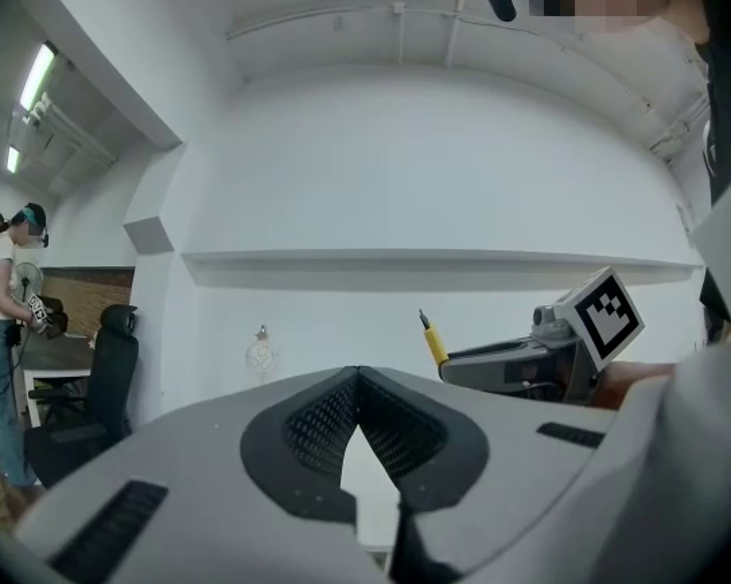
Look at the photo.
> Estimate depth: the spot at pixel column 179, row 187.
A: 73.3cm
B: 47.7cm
A
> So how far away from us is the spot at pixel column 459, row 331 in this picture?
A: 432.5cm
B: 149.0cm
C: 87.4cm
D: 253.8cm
C
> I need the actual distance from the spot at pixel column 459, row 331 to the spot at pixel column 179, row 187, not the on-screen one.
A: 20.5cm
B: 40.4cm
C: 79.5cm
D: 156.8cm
D
